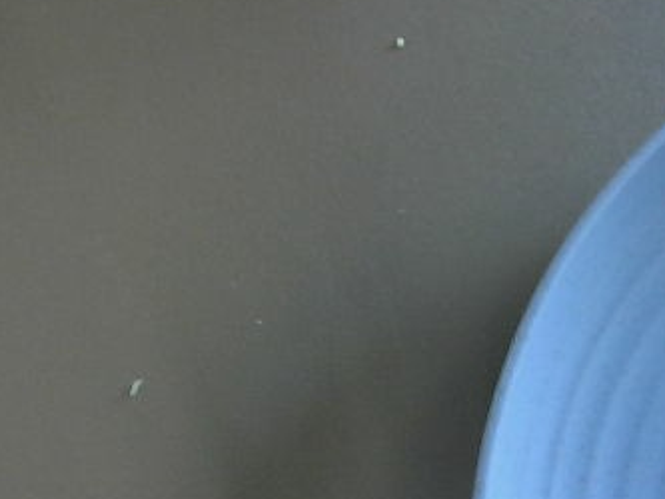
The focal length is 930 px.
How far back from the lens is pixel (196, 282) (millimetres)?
It's roughly 190mm from the lens.
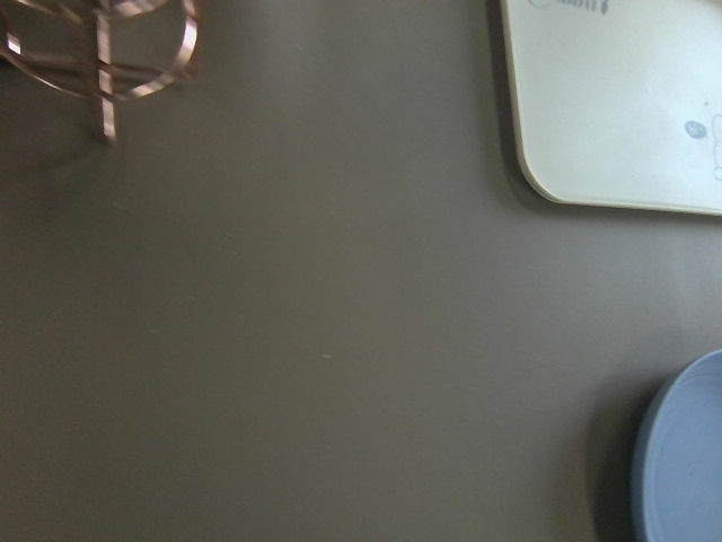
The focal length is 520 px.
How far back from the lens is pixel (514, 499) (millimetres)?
It's roughly 363mm from the lens.
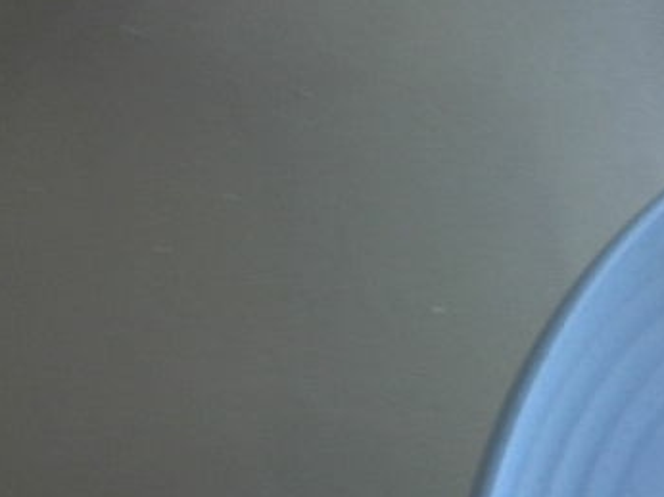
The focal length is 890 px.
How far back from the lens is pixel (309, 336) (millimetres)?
It's roughly 286mm from the lens.
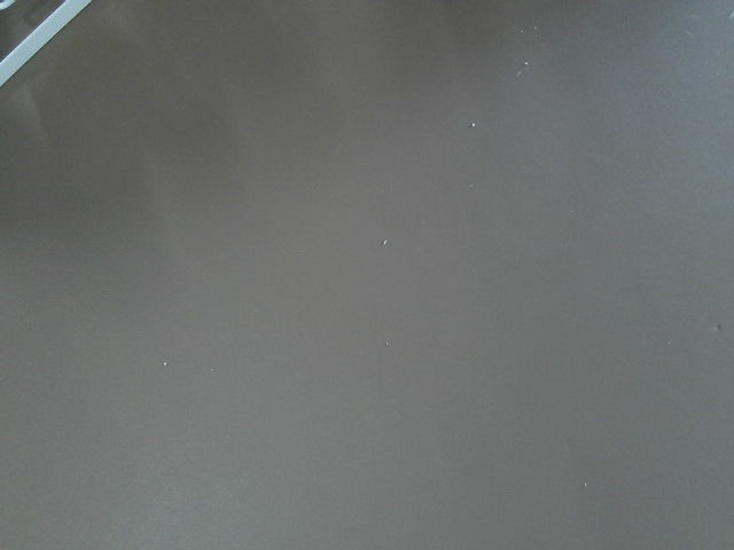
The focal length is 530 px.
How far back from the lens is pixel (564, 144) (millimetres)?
It's roughly 332mm from the lens.
